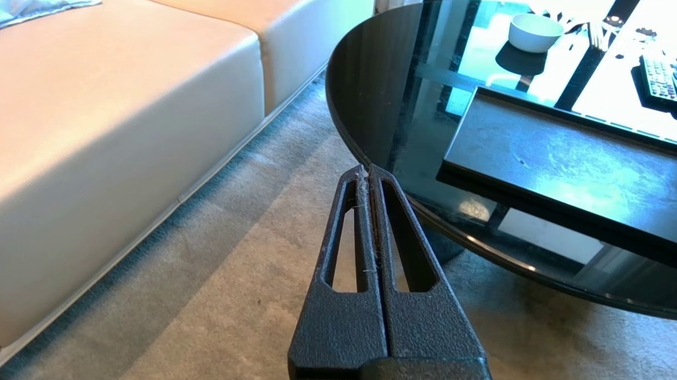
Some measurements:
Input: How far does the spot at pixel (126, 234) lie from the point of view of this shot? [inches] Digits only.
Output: 29.4
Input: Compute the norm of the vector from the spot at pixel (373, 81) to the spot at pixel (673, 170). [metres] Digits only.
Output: 0.508
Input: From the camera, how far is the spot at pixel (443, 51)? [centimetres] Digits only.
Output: 82.9
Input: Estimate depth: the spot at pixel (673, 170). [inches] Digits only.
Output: 22.7
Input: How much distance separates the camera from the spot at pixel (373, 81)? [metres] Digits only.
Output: 0.726
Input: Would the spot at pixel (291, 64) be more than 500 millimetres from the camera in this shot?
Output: Yes
